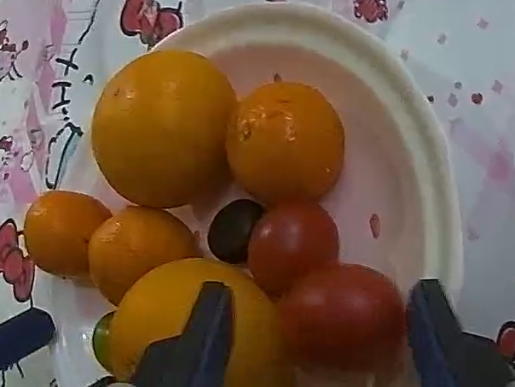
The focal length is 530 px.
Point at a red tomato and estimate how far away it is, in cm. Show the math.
Position in the image: (294, 240)
Endpoints: (248, 268), (331, 218)
Size in pixels = √((331 - 248)² + (268 - 218)²) = 97 px
Actual size ≈ 3.2 cm
Distance from the camera = focal length · actual size / size in pixels = 530 · 3.2 / 97 = 17.5 cm
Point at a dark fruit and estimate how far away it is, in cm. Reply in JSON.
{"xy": [228, 236], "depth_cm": 19.3}
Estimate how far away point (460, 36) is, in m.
0.169
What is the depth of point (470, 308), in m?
0.143
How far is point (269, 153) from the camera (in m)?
0.171
